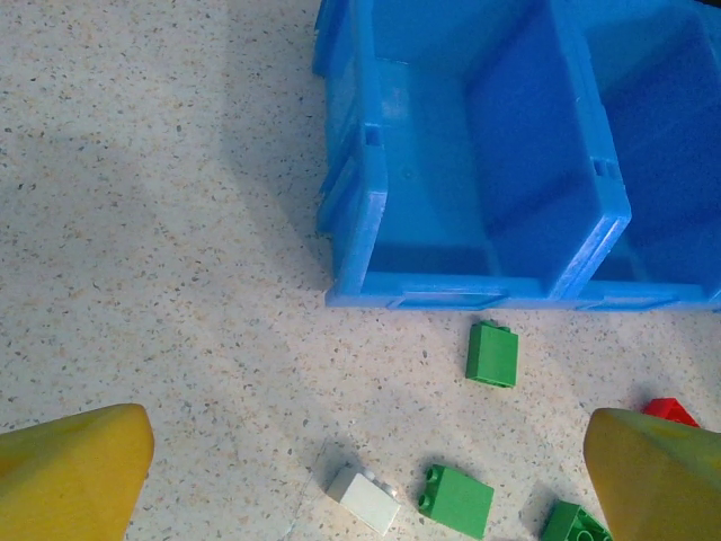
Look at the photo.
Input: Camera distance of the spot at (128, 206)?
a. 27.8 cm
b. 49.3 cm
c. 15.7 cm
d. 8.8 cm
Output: a. 27.8 cm
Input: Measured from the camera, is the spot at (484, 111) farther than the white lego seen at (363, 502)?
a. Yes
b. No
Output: a. Yes
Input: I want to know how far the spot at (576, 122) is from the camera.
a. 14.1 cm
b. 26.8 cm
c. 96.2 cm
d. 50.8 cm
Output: b. 26.8 cm
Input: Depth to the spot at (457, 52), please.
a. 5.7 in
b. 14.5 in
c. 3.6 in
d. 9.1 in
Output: b. 14.5 in
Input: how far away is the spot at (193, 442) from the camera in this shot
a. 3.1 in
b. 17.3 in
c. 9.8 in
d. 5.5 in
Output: c. 9.8 in
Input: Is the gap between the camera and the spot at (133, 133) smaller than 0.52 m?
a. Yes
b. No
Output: a. Yes
